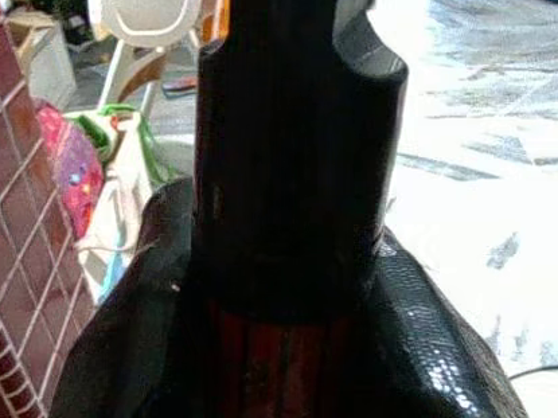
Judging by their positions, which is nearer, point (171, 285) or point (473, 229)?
point (171, 285)

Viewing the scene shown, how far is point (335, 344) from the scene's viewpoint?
6.7cm

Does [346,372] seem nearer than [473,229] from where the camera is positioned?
Yes

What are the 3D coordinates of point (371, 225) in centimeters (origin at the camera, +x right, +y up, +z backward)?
(1.0, -0.2, -6.2)

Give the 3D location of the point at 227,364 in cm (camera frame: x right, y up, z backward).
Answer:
(-0.7, -2.0, -7.0)

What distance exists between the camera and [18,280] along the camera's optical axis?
1.258ft

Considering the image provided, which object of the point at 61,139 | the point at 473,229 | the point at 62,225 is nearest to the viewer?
the point at 62,225

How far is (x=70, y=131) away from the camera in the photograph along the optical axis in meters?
0.73

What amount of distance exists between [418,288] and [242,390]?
0.086ft

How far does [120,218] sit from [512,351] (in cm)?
71.7

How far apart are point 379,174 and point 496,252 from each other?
4.046ft

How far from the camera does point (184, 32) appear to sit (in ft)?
3.10

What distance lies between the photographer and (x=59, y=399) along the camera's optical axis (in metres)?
0.06

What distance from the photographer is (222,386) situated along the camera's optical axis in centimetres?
7.3

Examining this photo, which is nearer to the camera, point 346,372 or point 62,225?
point 346,372

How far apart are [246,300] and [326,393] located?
0.02 meters

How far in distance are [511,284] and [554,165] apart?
19.17 inches

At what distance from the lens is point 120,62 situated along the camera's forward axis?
39.37 inches

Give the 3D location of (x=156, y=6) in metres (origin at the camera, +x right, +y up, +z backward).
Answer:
(-0.214, 0.355, -0.934)

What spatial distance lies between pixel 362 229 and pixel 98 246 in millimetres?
709

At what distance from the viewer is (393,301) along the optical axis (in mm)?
66

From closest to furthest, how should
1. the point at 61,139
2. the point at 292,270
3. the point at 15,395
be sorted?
1. the point at 292,270
2. the point at 15,395
3. the point at 61,139

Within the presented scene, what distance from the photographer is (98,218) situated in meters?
0.74
